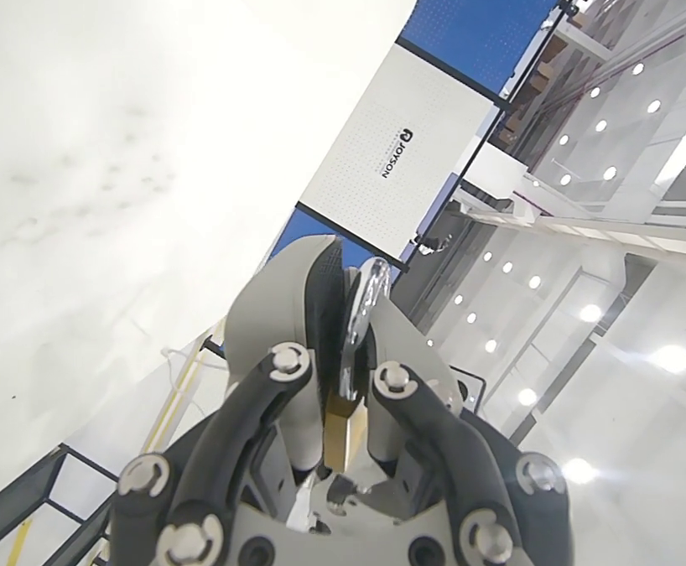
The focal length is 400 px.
The shackle at pixel <367, 301> has a depth from the camera of 11.7 centimetres.
Point <189, 448> sits 8.2 centimetres from the camera.
Between point <597, 199> and point <21, 429>, the lens is nearest to point <21, 429>.
Out of point <447, 435> and point <329, 387>, the one further from the camera is point <329, 387>.
The distance of point <577, 427> from the shackle at pixel <367, 301> is about 579.5 centimetres.
In camera coordinates, point <148, 121> has a depth of 19.3 centimetres.
